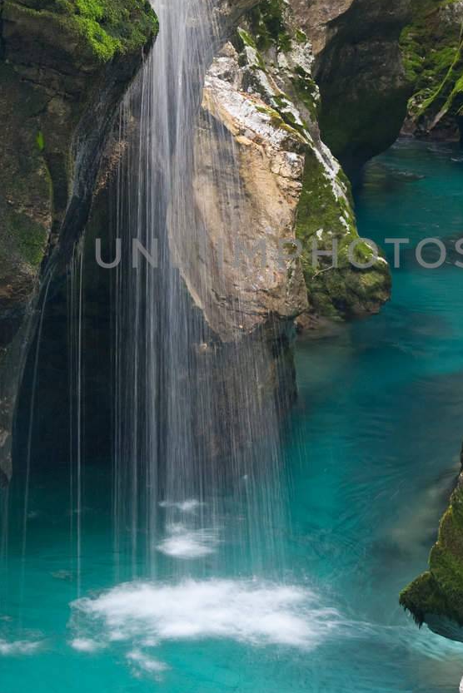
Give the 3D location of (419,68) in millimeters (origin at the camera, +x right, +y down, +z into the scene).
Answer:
(3836, -5679, 24977)

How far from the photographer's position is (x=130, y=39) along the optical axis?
23.8 ft

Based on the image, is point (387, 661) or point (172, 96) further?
point (172, 96)

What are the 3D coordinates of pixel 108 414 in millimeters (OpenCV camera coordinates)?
(-1010, 557, 10393)

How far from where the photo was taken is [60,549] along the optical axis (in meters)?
9.25

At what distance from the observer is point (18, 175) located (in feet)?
21.8

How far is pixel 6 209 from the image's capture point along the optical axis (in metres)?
6.58

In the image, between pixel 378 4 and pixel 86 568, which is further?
pixel 378 4

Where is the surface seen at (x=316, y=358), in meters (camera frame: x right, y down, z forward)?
(0.89, 0.13, 13.07)

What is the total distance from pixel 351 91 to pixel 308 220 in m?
4.35

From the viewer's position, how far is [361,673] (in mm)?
7528

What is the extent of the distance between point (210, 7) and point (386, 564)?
462 centimetres

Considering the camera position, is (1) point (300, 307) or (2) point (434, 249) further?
(2) point (434, 249)

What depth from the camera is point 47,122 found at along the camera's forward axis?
22.1ft

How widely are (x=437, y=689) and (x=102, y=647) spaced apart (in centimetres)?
206

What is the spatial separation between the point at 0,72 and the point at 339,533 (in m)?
4.61

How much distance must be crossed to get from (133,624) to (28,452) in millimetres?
2321

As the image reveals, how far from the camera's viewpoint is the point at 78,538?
941cm

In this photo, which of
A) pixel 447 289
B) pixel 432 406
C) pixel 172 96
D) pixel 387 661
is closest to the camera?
pixel 387 661

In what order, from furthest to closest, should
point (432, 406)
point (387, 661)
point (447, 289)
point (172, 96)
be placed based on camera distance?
point (447, 289) > point (432, 406) > point (172, 96) > point (387, 661)

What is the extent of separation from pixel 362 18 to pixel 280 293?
6.87 meters

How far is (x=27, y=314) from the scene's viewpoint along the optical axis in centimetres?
737

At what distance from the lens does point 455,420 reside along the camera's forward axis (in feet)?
38.1
